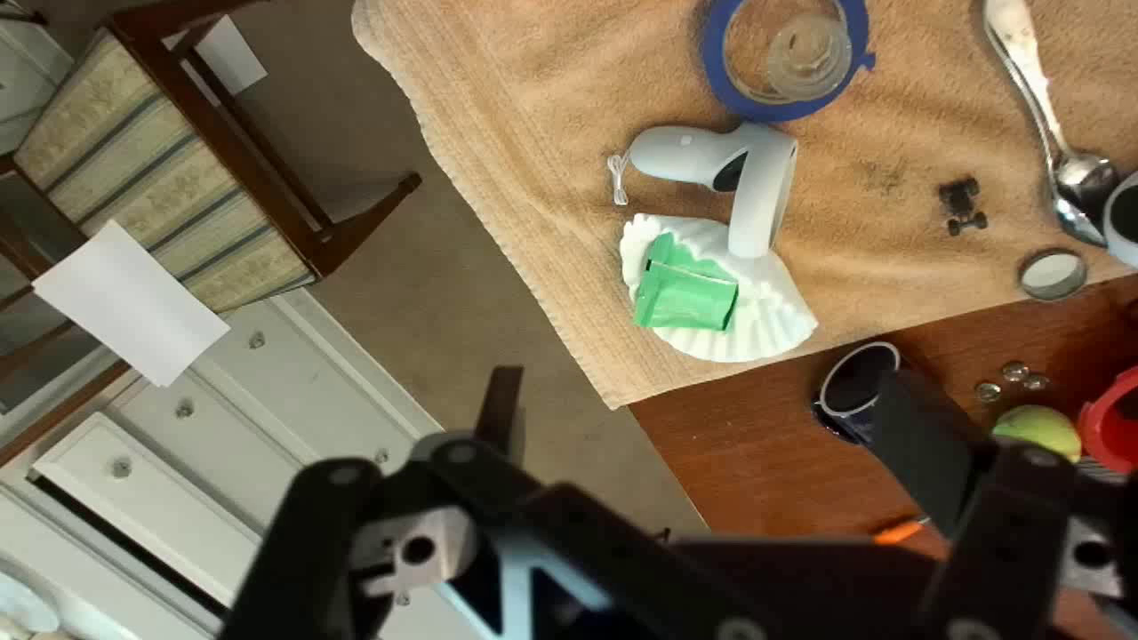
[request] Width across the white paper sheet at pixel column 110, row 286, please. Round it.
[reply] 17 centimetres
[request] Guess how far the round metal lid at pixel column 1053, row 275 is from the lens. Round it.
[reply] 51 centimetres
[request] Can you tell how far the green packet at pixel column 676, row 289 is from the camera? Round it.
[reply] 54 centimetres
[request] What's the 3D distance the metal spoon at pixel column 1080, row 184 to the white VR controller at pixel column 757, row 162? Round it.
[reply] 23 centimetres
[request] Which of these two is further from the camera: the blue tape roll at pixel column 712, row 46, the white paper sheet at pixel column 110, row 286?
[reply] The white paper sheet
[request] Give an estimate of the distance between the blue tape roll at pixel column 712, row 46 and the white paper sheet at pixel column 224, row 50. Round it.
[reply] 131 centimetres
